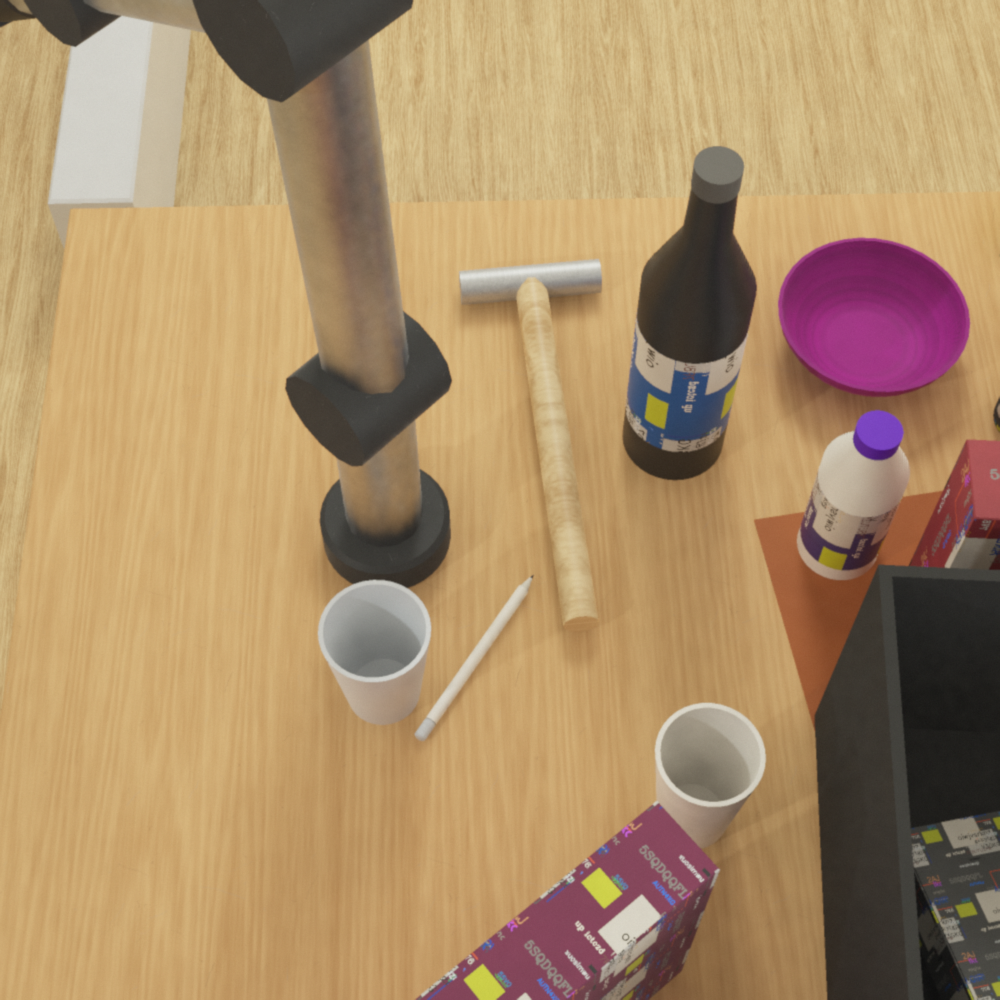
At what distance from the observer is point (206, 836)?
108.1 cm

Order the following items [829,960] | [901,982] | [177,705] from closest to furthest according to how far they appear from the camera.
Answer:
[901,982] → [829,960] → [177,705]

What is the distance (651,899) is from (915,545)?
442 millimetres

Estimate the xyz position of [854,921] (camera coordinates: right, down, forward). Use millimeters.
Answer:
(205, 244, 953)

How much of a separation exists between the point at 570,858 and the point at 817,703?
0.666ft

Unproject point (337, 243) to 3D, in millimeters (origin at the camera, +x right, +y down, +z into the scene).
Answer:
(-86, -136, 870)

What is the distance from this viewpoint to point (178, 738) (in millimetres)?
1115

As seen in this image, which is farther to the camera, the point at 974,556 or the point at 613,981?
the point at 974,556

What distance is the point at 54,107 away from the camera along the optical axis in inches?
97.09

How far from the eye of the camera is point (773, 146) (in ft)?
7.97

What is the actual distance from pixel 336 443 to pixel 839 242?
47.6 cm

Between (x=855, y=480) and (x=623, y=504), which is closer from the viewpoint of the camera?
(x=855, y=480)

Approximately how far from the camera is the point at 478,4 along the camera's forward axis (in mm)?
2575

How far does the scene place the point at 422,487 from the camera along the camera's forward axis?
117.4 cm

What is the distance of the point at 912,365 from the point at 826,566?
0.20 m

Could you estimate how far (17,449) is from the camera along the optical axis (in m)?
2.16

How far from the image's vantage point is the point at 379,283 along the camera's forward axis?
0.91 metres

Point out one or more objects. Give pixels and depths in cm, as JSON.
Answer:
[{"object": "bowl", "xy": [873, 316], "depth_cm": 128.8}, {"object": "cup", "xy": [377, 647], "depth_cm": 112.8}]
